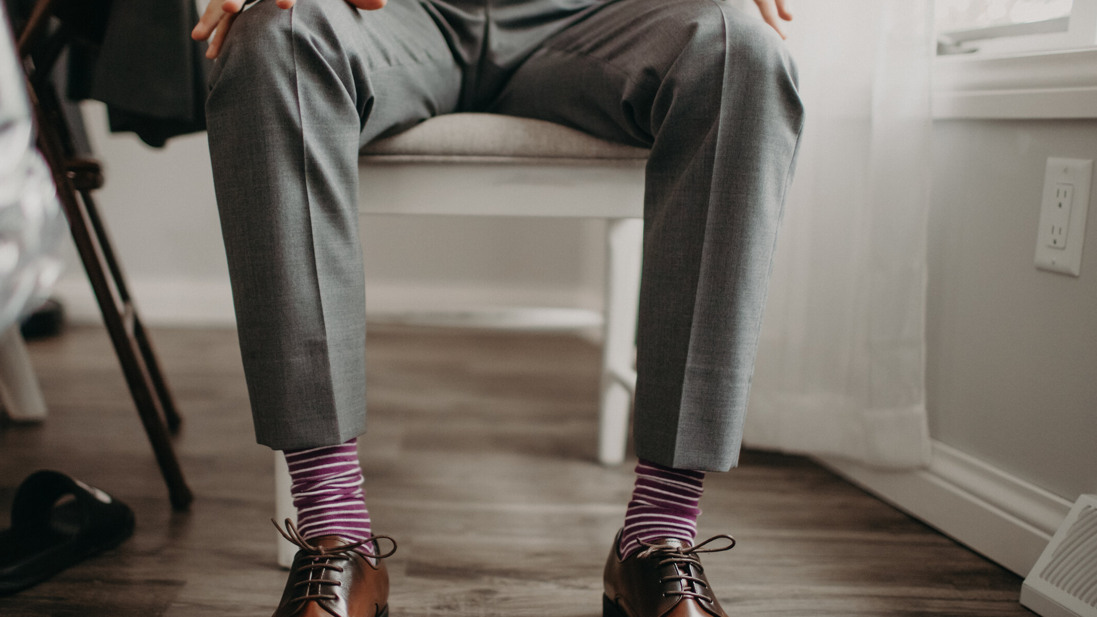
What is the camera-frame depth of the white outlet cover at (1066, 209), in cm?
75.8
